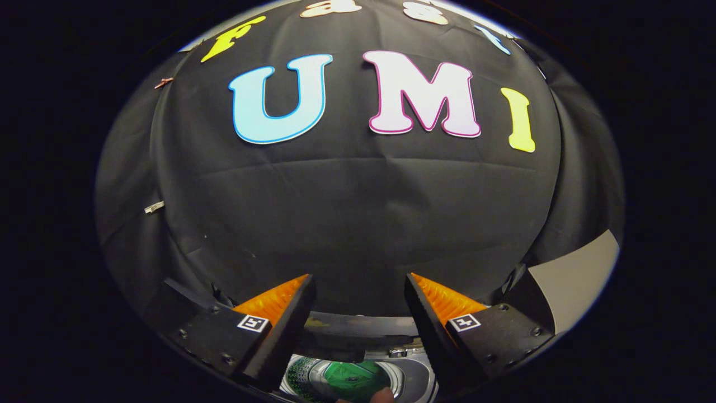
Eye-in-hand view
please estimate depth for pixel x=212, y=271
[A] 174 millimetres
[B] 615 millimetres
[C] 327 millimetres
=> B
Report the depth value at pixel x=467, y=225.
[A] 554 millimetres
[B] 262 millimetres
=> A
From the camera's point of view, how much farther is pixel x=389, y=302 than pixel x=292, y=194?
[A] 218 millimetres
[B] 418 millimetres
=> A
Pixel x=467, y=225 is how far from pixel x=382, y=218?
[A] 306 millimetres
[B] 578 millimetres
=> A
